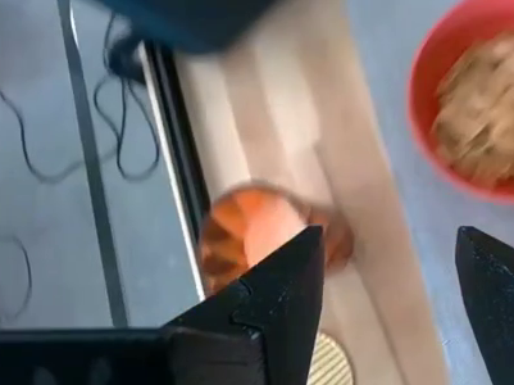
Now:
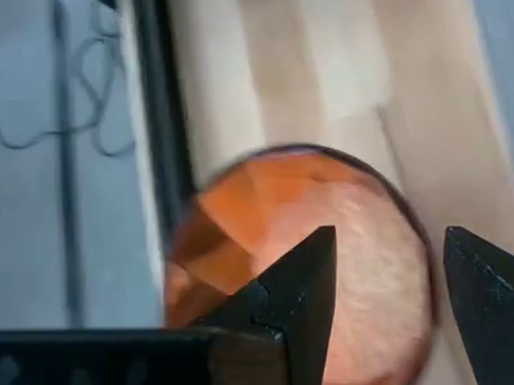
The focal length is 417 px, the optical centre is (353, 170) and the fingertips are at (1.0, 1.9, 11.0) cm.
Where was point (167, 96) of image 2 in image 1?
[185, 148]
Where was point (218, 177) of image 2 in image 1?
[221, 200]
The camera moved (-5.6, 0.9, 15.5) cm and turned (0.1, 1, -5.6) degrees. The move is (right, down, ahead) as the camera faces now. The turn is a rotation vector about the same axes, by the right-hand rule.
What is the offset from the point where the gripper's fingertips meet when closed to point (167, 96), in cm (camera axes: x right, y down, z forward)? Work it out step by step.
Same point in image 1: (185, 148)
Lens distortion: small
Corrected for the turn = (185, 148) rotated by (-0.1, -1, 5.6) degrees = (179, 132)
Parallax in y = 132 - 96 = 36 px
Pixels from centre = 132 - 170 = -38 px
Depth = (focal length * move down - pixels from centre * move ahead) / parallax = (417 * 0.9 - (-38) * 15.5) / 36 = (375.3 - (-589)) / 36 = 964.3 / 36 = 26.8 cm
Right of the camera ≈ -12.1 cm
Down from the camera ≈ -4.8 cm
Offset = (right, down, depth) - fingertips = (-12.1, -4.8, 26.8) - (1.0, 1.9, 11.0) = (-13.1, -6.7, 15.8) cm
Between the fingers? no
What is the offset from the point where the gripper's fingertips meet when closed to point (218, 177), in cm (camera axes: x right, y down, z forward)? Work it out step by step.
Same point in image 1: (221, 200)
Lens distortion: small, but the shift is too small to rely on once the turn is undone
Depth by eye ≈ 13.7 cm
Right of the camera = (x - centre x) * depth / focal length = (218 - 353) * 13.7 / 417 = -4.4 cm
Down from the camera = (y - centre y) * depth / focal length = (177 - 170) * 13.7 / 417 = 0.2 cm
Offset = (right, down, depth) - fingertips = (-4.4, 0.2, 13.7) - (1.0, 1.9, 11.0) = (-5.4, -1.7, 2.7) cm
Between the fingers? no
